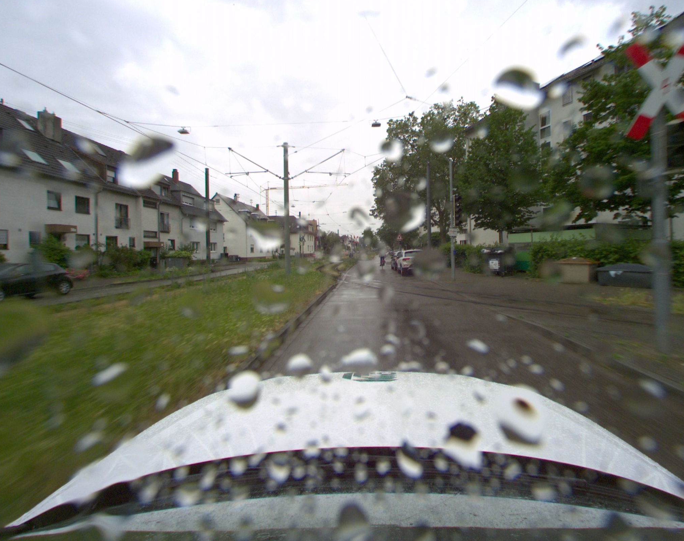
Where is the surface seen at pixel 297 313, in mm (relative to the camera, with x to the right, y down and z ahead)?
(-963, 920, 7465)

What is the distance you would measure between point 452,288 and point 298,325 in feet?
24.1

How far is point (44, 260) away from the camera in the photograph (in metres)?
21.3

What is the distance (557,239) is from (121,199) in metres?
32.4

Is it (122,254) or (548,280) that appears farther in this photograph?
(122,254)

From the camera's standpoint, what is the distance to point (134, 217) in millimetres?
30621

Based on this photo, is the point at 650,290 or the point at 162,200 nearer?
the point at 650,290

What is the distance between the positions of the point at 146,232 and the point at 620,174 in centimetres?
3513

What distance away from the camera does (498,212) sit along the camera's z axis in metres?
18.4

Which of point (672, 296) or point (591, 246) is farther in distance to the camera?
point (591, 246)

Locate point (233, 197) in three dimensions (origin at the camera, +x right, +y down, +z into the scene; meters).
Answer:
(-19.94, -13.62, 61.97)

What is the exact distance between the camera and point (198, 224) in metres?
41.6

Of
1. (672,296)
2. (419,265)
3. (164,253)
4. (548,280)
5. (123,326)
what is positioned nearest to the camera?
(123,326)

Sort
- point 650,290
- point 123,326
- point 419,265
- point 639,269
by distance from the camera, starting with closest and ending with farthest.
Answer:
point 123,326, point 650,290, point 639,269, point 419,265

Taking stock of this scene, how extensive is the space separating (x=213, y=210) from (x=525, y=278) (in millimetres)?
43131

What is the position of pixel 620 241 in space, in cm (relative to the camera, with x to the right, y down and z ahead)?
(1022, -104, 1121)

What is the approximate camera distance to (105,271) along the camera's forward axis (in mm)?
24395

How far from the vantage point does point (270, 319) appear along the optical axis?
6470 mm

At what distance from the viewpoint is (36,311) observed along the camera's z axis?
371 inches

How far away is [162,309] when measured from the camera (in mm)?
7802

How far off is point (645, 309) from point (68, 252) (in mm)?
28689

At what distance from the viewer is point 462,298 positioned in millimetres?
9640

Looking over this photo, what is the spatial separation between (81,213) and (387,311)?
2706cm
